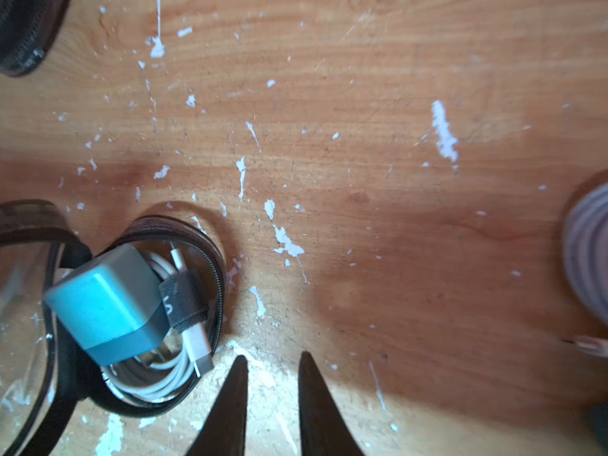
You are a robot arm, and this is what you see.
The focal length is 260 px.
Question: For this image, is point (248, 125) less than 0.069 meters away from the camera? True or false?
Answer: False

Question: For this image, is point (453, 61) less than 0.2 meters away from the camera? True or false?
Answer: True

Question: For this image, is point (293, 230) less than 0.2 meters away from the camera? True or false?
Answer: True

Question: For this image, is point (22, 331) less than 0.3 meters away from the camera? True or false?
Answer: True

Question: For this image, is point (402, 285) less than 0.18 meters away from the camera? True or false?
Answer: True

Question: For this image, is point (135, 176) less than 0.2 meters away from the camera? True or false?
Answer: True

